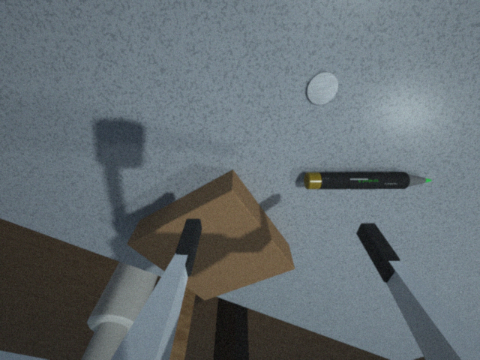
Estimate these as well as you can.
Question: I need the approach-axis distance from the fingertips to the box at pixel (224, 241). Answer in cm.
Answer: 4.7 cm

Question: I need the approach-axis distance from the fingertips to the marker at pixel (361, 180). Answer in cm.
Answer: 7.3 cm

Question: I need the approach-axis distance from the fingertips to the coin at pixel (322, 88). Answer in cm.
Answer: 8.6 cm

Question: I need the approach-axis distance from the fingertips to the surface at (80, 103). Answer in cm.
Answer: 8.1 cm

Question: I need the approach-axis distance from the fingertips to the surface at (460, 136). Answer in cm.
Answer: 9.3 cm

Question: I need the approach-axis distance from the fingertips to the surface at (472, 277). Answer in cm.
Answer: 9.8 cm

